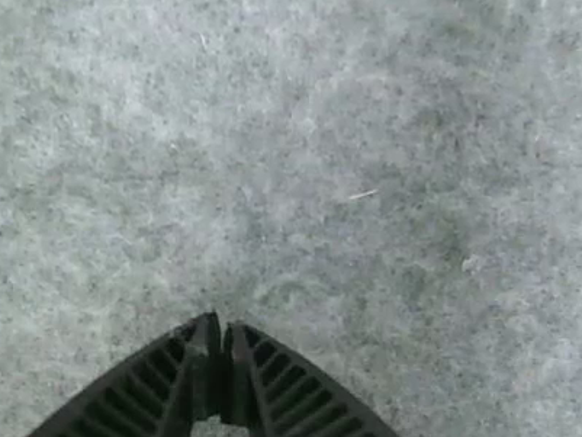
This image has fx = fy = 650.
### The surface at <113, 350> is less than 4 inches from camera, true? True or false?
False.

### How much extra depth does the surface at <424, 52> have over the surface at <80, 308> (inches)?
Approx. 1.0 inches.

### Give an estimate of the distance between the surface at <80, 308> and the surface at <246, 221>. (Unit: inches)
Approx. 1.6 inches.

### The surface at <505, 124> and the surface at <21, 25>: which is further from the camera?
The surface at <505, 124>.

